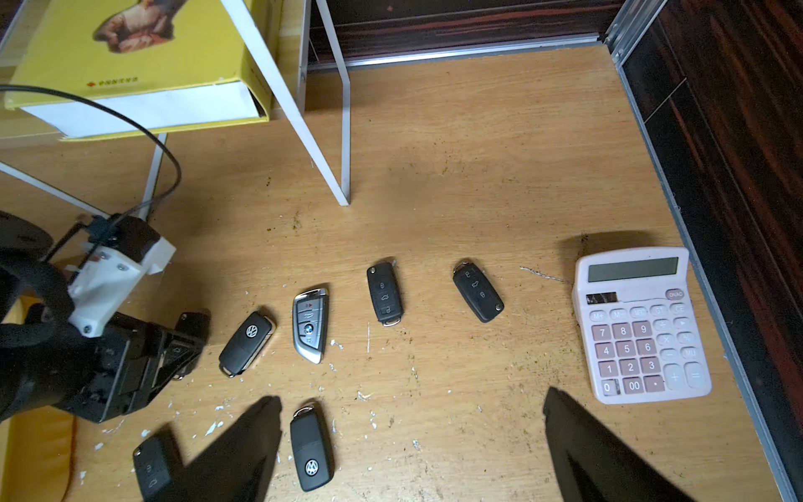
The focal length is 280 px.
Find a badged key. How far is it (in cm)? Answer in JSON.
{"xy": [247, 344], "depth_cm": 31.6}
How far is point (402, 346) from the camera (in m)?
0.324
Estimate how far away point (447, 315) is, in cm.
33.3
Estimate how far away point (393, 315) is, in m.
0.321
